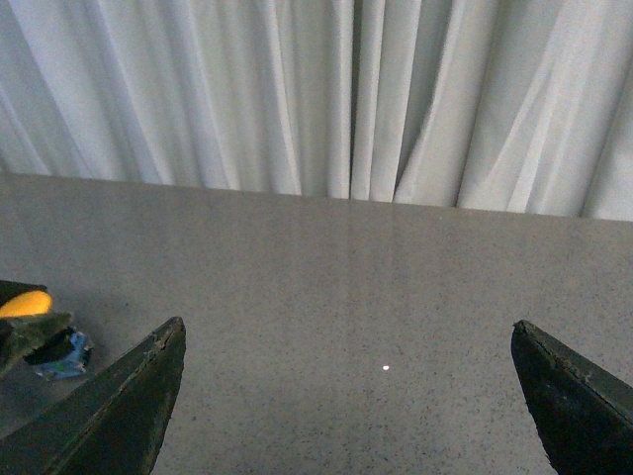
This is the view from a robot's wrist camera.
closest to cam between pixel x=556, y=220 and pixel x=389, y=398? pixel x=389, y=398
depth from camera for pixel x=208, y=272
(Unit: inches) 20.4
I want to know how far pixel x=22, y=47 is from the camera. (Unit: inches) 26.2
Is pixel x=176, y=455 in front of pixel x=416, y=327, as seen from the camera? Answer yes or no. yes
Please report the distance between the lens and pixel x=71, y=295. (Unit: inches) 19.1
